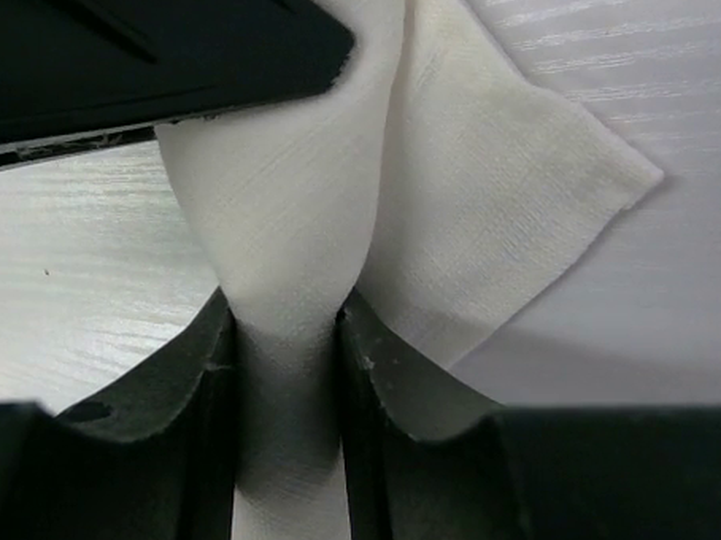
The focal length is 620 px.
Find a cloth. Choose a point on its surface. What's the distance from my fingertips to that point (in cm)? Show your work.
Where the fingertips would meet: at (289, 299), depth: about 14.9 cm
Cloth: at (443, 183), depth: about 13.0 cm
Forward = object depth - fingertip depth = 13.0 - 14.9 = -1.9 cm
Right of the fingertips: about 3.3 cm
Down from the fingertips: about -2.7 cm
Straight-line distance = sqrt(forward^2 + right^2 + down^2) = sqrt((-1.9)^2 + 3.3^2 + (-2.7)^2) = 4.7 cm
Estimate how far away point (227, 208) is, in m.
0.125
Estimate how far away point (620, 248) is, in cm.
11.5
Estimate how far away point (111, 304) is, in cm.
20.2
